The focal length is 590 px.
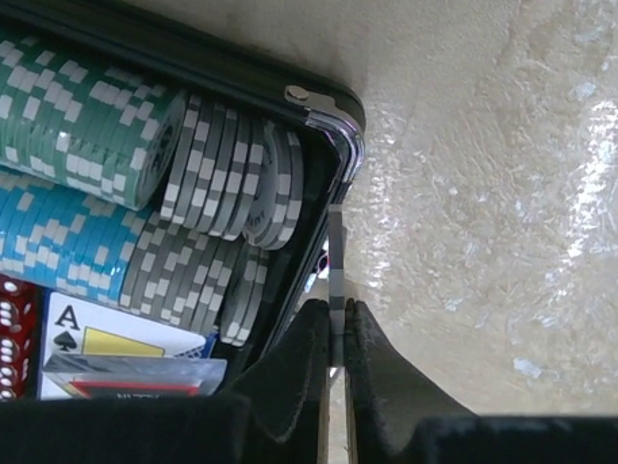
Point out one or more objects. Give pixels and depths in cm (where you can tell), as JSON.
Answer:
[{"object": "thin grey-and-white chip", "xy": [337, 265]}, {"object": "card deck", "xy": [110, 340], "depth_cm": 23.5}]

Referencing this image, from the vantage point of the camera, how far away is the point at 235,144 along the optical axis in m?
0.164

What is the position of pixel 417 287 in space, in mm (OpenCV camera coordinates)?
(44, 22, 238)

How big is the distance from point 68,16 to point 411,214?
5.04 inches

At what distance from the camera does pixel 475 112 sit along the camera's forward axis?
189mm

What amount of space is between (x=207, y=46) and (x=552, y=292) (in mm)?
161

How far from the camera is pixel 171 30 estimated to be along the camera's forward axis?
0.169m

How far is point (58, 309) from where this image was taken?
228 mm

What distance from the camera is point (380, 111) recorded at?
0.194 m

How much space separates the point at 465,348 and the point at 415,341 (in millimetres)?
22

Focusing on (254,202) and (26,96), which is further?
(254,202)

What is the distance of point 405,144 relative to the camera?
199 mm

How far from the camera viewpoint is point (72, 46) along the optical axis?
16.1 cm

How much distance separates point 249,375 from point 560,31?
0.141 meters

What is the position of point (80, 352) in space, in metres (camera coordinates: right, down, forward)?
(-0.091, 0.048, 0.242)

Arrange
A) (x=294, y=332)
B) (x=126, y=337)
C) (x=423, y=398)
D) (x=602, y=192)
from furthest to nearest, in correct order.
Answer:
(x=126, y=337), (x=602, y=192), (x=294, y=332), (x=423, y=398)

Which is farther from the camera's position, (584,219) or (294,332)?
(584,219)

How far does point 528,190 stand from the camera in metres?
0.204
